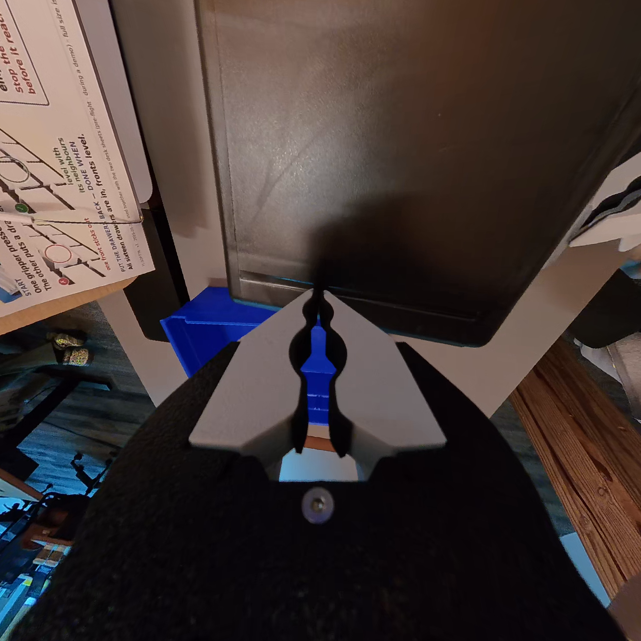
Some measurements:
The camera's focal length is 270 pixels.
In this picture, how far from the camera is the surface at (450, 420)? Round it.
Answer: 7 centimetres or so.
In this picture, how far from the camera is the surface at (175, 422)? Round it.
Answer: 7 centimetres or so.
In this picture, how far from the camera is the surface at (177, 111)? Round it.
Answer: 29 centimetres or so.
